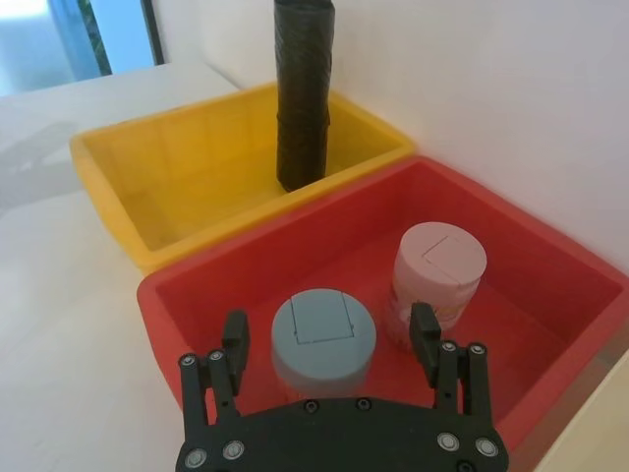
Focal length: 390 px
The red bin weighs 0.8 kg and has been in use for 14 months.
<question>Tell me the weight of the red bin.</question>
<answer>0.8 kg</answer>
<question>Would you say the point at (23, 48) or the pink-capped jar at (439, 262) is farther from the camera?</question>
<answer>the point at (23, 48)</answer>
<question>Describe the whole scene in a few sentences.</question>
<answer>A yellow bin and a red bin sit next to each other on a white surface beside a white wall. The red bin holds two containers, one with a blue-grey lid and one with a pink lid, while a black cylindrical object stands in the yellow bin. A black gripper reaches in from the bottom of the view.</answer>
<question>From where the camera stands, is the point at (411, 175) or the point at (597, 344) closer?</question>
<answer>the point at (597, 344)</answer>
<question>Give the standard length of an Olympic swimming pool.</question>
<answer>50 metres</answer>
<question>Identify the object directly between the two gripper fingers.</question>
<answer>It is a container with a round blue-grey lid.</answer>
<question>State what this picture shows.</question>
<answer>The picture shows a black gripper positioned over a red bin with two lidded containers, next to a yellow bin with a black cylindrical object.</answer>
